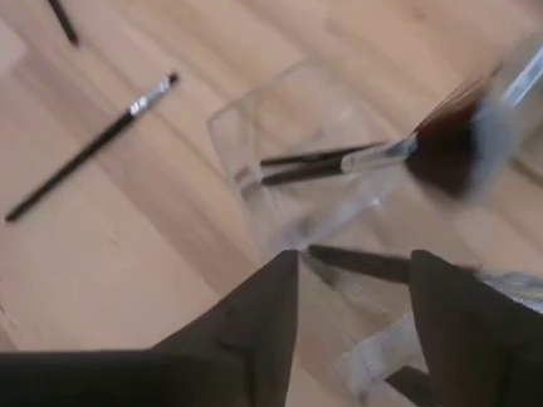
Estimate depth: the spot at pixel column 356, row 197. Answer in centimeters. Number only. 24.3
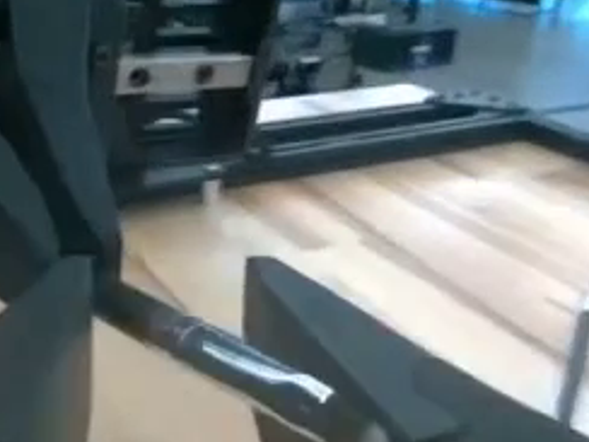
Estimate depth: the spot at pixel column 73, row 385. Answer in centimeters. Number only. 7.5
